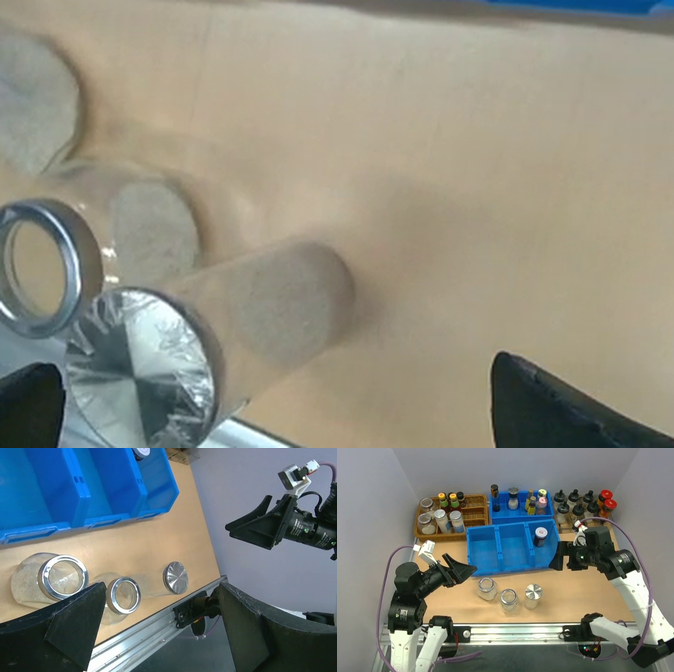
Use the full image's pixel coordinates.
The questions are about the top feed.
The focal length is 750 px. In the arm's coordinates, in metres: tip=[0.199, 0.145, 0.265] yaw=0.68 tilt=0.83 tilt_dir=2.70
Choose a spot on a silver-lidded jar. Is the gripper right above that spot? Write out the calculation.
Silver-lidded jar: at (143, 376)
Where the gripper would land: (503, 249)
Offset right in the image ≈ -0.103 m
Offset up in the image ≈ -0.035 m
Image right, in the arm's axes = (cos(yaw), sin(yaw)) = (cos(0.68), sin(0.68)) = (0.778, 0.629)
Image up, in the arm's axes = (-sin(yaw), cos(yaw)) = (-0.629, 0.778)
Move = offset right × image right + offset up × image up = -0.103 × (0.778, 0.629) + (-0.035) × (-0.629, 0.778) = (-0.058, -0.092) m
Target = tip + move = (0.199, 0.145) + (-0.058, -0.092) = (0.141, 0.053) m
Distance to move = √((-0.058)² + (-0.092)²) = 0.109 m
Lined up (within 0.02 m)? 0.109 ≥ 0.02, so no
